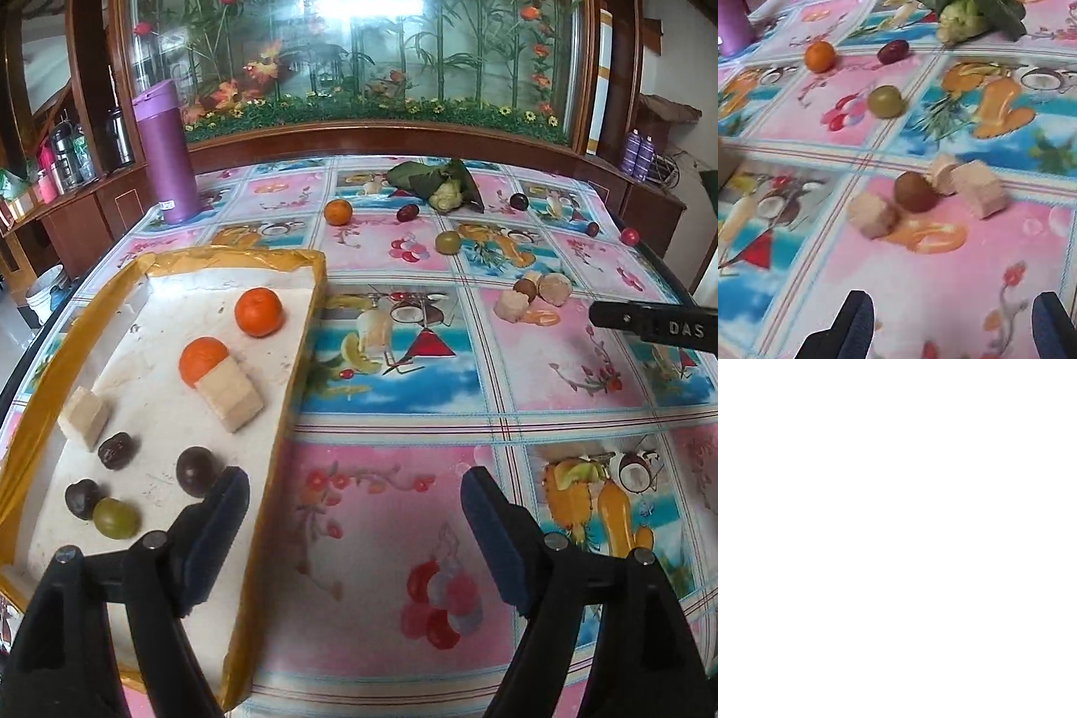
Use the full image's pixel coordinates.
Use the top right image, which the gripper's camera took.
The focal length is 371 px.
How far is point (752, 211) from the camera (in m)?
0.233
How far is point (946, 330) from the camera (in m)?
0.162
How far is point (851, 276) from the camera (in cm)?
18.8
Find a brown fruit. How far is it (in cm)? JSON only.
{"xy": [914, 192], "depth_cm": 19.3}
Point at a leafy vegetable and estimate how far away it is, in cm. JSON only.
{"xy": [969, 6], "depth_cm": 29.6}
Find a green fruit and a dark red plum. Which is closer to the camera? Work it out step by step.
Green fruit: pixel (886, 100), depth ≈ 25.3 cm
Dark red plum: pixel (895, 51), depth ≈ 30.8 cm
Depths: 25.3 < 30.8
Closer to the camera: green fruit
